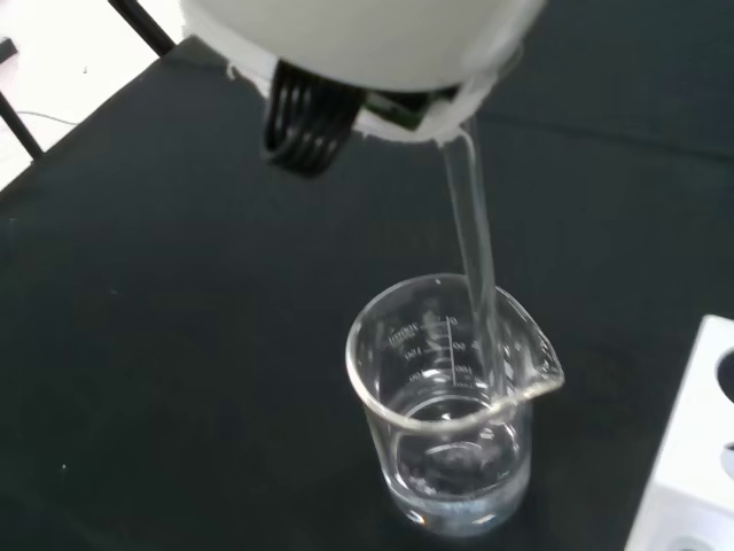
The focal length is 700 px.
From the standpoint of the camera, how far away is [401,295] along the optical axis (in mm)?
265

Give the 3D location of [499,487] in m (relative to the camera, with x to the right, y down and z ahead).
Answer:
(0.049, 0.081, 0.270)

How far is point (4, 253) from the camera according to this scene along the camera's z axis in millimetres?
459

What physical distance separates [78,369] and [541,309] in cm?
25.1

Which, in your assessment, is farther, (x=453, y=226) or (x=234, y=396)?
(x=453, y=226)

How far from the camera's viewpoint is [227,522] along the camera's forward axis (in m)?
0.312

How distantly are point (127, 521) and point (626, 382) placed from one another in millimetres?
238

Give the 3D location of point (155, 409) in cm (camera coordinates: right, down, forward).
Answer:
(-10.9, 6.8, 35.9)

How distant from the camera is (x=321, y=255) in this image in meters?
0.417

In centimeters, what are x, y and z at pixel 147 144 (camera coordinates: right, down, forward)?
(-16.4, -9.8, 52.0)

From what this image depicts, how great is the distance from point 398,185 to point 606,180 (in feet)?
0.415

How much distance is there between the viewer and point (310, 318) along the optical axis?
0.385 metres

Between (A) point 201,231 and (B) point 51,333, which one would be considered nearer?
(B) point 51,333

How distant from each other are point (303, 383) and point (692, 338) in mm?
192

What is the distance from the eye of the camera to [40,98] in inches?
78.67

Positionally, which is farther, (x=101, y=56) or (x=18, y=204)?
(x=101, y=56)

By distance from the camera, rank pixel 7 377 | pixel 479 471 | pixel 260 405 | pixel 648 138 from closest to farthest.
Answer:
pixel 479 471, pixel 260 405, pixel 7 377, pixel 648 138

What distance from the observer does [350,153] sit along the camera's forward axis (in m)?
0.479

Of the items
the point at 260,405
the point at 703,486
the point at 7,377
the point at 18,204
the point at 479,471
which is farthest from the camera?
the point at 18,204

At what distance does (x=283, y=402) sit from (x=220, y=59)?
0.352 meters

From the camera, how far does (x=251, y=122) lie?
1.710 feet

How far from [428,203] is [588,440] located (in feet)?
0.586

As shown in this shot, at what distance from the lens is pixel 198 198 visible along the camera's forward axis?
1.541 feet
